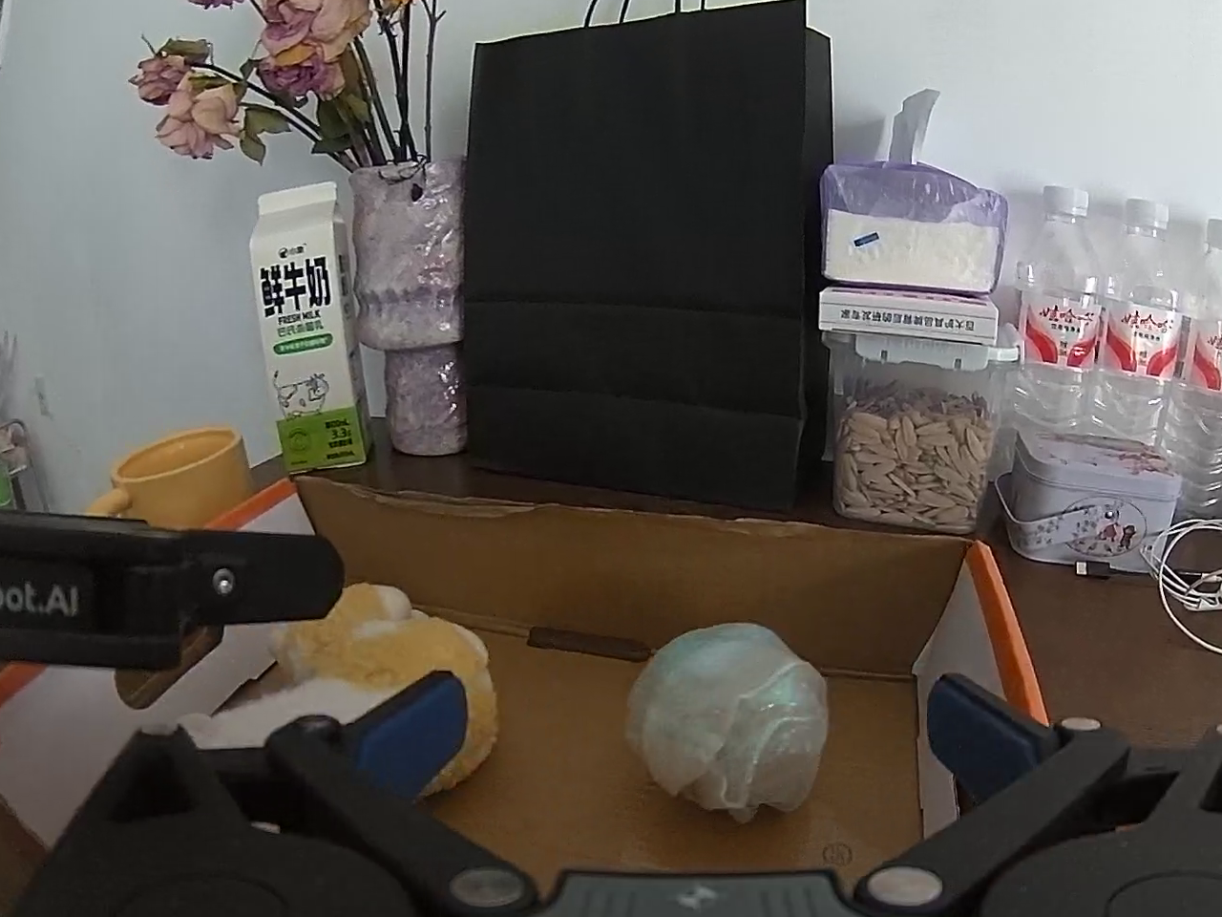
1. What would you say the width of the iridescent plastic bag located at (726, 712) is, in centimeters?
6.4 cm
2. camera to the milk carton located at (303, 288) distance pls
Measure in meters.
0.468 m
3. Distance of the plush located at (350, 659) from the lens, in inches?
8.3 in
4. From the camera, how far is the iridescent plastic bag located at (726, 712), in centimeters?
20.8 cm
